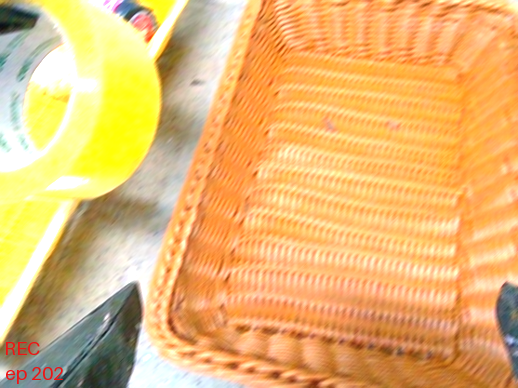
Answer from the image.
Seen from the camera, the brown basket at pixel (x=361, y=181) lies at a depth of 35.1 centimeters.
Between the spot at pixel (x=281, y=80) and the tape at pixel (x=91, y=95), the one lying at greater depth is the spot at pixel (x=281, y=80).
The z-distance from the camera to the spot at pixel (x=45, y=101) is 41.8 centimeters.
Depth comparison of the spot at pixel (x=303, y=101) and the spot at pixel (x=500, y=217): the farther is the spot at pixel (x=303, y=101).
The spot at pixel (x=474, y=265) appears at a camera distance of 30.4 centimeters.
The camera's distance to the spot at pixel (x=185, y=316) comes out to 27.3 centimeters.
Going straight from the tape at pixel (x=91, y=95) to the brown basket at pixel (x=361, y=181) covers 22.7 centimeters.
